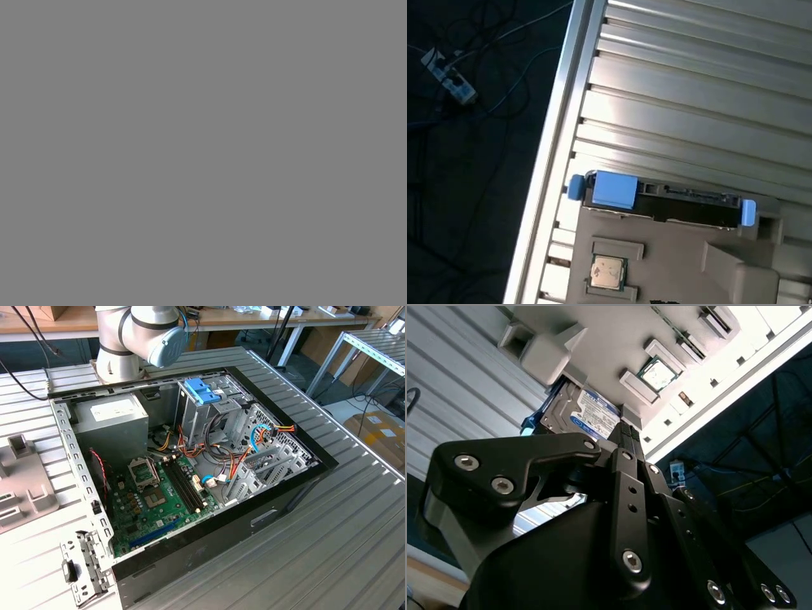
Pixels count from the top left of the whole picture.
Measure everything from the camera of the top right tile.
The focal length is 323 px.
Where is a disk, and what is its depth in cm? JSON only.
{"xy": [692, 199], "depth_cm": 20.7}
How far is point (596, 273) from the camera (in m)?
0.340
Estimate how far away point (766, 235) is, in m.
0.340
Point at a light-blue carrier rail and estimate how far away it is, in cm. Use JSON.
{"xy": [613, 191], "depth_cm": 20.1}
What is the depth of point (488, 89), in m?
1.167
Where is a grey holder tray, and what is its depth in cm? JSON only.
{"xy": [676, 250], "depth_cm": 35.2}
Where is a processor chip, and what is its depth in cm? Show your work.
Location: (608, 271)
Opposite edges: (590, 270), (623, 275)
Size in pixels = √((623 - 590)² + (275 - 270)²) = 33 px
Physical size ≈ 3.5 cm
Depth = focal length × physical size / size in pixels = 323 × 3.5 / 33 = 34.3 cm
